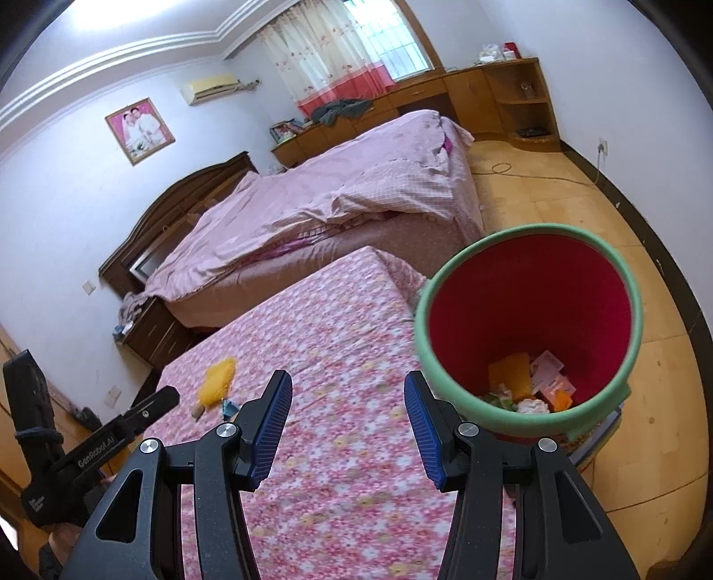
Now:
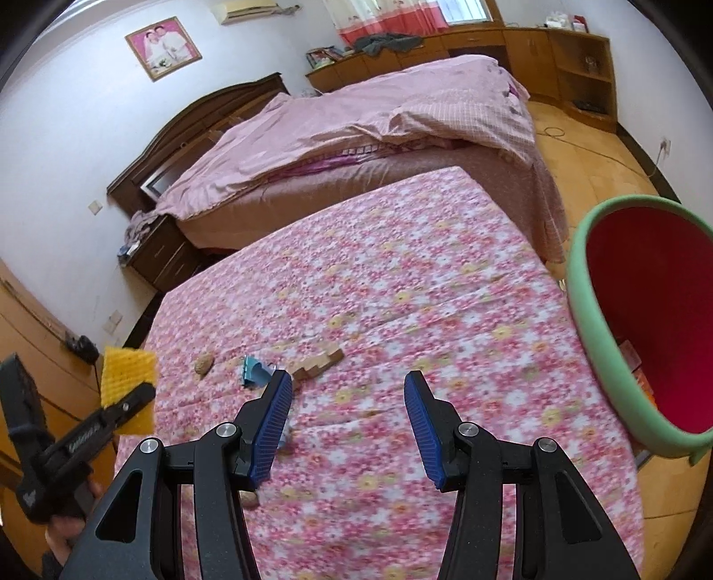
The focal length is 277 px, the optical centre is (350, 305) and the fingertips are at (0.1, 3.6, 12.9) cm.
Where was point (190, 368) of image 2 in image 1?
[188, 416]
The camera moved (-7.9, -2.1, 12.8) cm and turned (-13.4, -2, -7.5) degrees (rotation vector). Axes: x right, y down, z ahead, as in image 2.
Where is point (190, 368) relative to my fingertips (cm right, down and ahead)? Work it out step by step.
Same point in image 1: (188, 416)
Lens distortion: too large to triangulate
Estimated depth ≈ 29.0 cm
Right of the camera ≈ -19.6 cm
Down from the camera ≈ 7.7 cm
From the fingertips = (right, down, depth) - fingertips = (-19.6, 7.7, 29.0) - (0.1, 3.6, 12.9) = (-19.7, 4.1, 16.1) cm
Between the fingers? no
